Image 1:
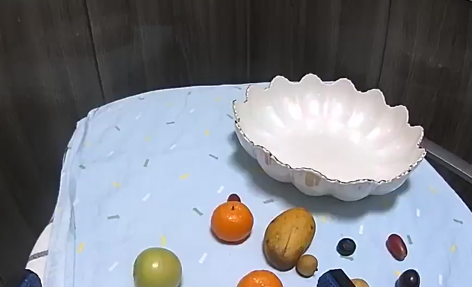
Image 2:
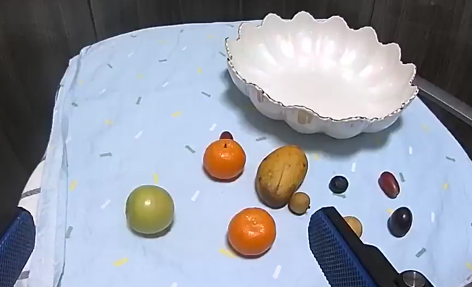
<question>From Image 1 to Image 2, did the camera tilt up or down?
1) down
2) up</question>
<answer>1</answer>
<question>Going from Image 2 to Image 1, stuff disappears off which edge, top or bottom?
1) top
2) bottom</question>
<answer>2</answer>
